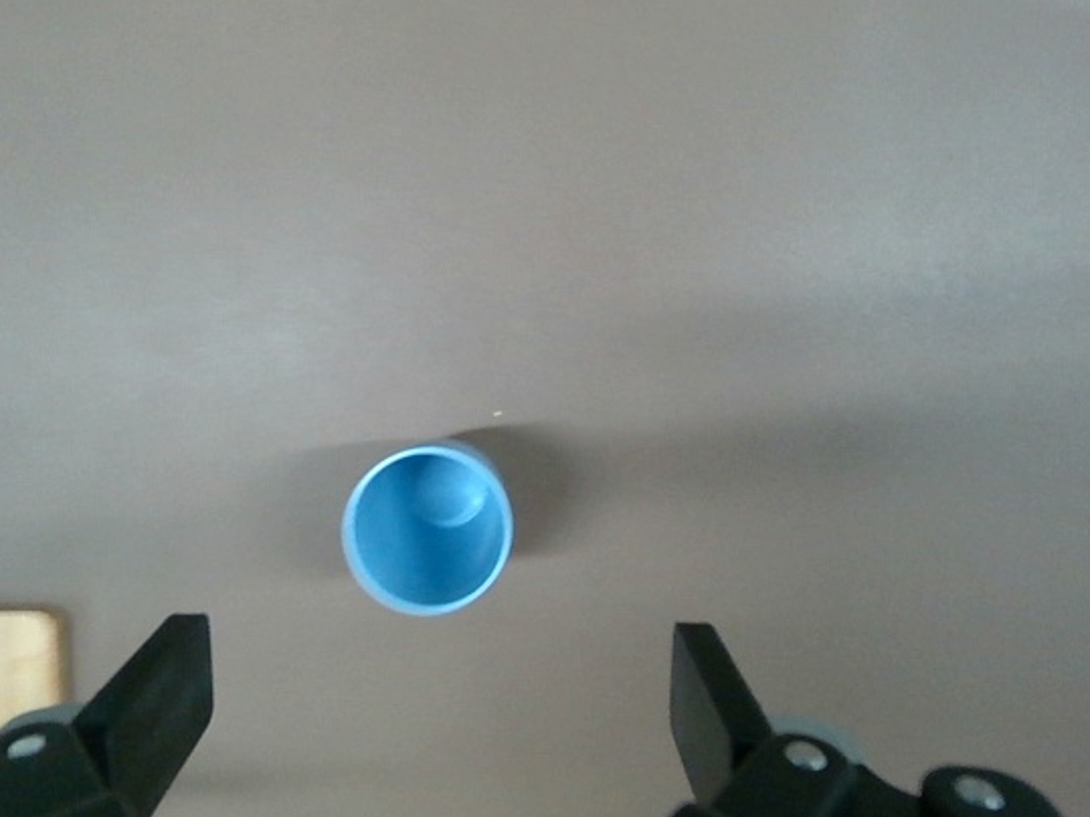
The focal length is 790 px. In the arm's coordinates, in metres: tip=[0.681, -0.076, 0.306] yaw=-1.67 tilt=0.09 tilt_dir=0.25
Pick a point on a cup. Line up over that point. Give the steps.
Cup: at (429, 512)
Where the gripper would land: (487, 483)
Gap right in the image: about -0.038 m
Gap up in the image: about -0.026 m
Image right, in the arm's axes = (cos(yaw), sin(yaw)) = (cos(-1.67), sin(-1.67)) = (-0.099, -0.995)
Image up, in the arm's axes = (-sin(yaw), cos(yaw)) = (0.995, -0.099)
Move = gap right * image right + gap up * image up = -0.038 * (-0.099, -0.995) + (-0.026) * (0.995, -0.099) = (-0.022, 0.040) m
New position = tip + move = (0.681, -0.076) + (-0.022, 0.040) = (0.659, -0.036) m
Length of the move = sqrt((-0.022)^2 + 0.040^2) = 0.046 m
Already lined up (within 0.02 m)? 0.046 >= 0.02, so no
